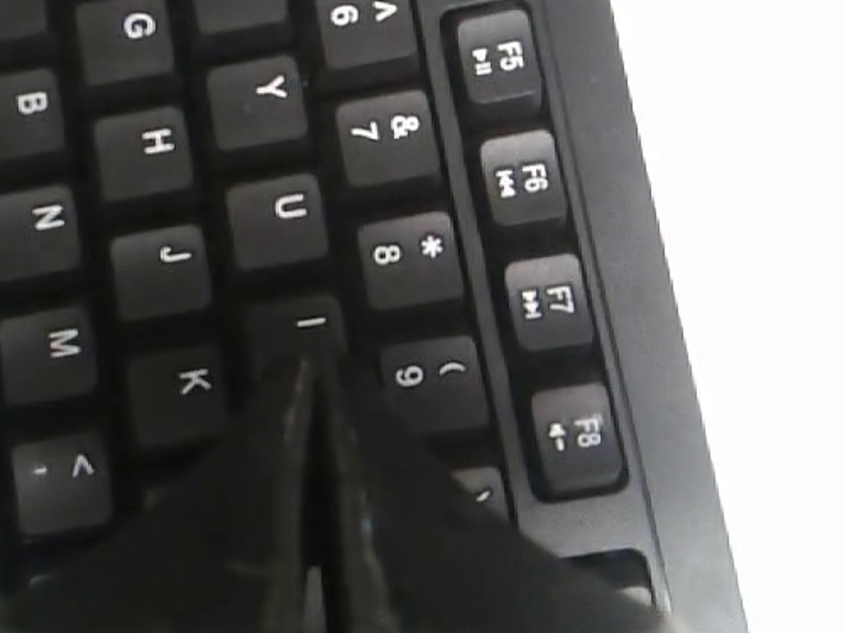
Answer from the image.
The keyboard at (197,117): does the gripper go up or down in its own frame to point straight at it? up
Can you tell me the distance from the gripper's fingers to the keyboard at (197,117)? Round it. ~0.06 meters
